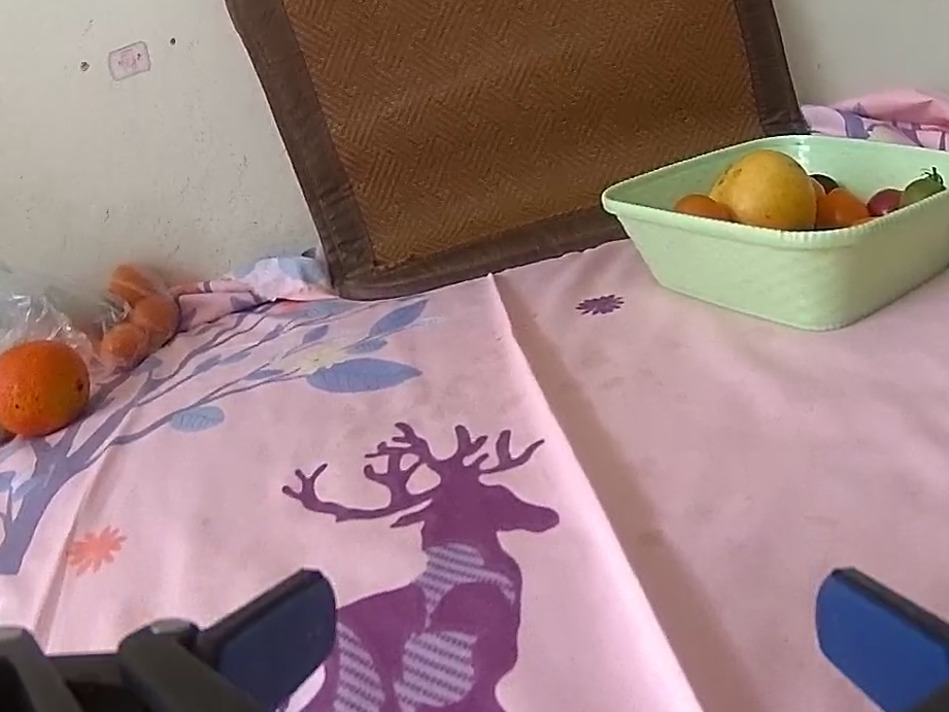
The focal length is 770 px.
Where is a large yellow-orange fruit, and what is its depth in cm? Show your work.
Pixel: (764, 190)
Edges: (716, 181), (816, 195)
Apparent size = sqrt((816 - 716)^2 + (195 - 181)^2) = 101 px
Actual size: about 5.3 cm
Depth = focal length * actual size / apparent size = 770 * 5.3 / 101 = 40.4 cm
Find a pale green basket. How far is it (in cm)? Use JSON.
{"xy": [821, 278], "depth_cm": 32.0}
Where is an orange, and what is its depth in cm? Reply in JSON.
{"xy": [37, 384], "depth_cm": 39.4}
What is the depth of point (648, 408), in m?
0.315
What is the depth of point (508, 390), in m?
0.347
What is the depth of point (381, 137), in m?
0.537
